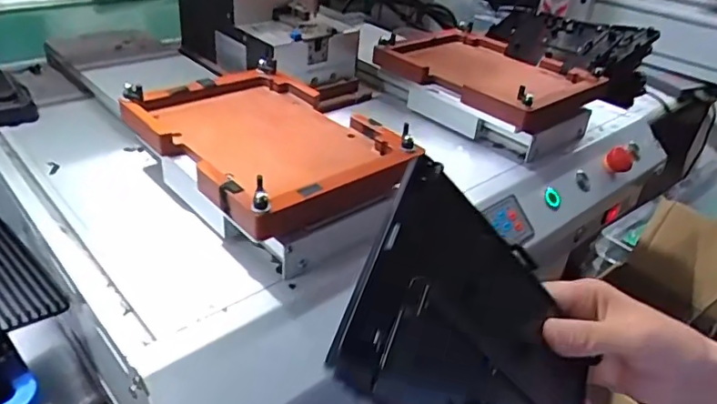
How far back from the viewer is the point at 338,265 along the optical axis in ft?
1.356

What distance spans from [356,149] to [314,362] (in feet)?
0.576

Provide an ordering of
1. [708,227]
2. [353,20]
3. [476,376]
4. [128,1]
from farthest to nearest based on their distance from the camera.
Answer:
[128,1] > [353,20] > [708,227] > [476,376]

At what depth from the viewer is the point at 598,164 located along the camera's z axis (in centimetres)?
60.9

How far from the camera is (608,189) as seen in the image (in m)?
0.598

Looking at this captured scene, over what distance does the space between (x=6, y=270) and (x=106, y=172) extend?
0.139m

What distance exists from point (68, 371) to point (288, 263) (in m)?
0.253

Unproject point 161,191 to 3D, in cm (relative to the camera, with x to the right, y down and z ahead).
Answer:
(-17.2, -0.9, 48.8)

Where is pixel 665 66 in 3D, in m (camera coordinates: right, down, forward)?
(0.561, -0.247, 1.023)

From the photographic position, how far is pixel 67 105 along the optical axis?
2.010 feet

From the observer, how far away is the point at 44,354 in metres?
0.514

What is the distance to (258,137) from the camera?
46.6 centimetres

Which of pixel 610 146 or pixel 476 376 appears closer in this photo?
pixel 476 376

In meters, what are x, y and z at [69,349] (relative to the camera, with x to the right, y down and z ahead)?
(-0.262, 0.134, 0.508)

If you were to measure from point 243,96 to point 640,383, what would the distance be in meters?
0.396

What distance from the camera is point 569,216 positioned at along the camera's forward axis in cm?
55.9

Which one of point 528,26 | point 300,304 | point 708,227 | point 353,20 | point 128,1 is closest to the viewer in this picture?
point 300,304

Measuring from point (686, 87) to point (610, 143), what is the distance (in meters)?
0.611

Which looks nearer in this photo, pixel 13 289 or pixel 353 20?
pixel 13 289

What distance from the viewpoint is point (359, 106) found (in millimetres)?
658

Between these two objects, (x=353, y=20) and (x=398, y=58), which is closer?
(x=398, y=58)

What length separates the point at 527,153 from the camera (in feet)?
1.872

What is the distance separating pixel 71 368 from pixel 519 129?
0.469 m
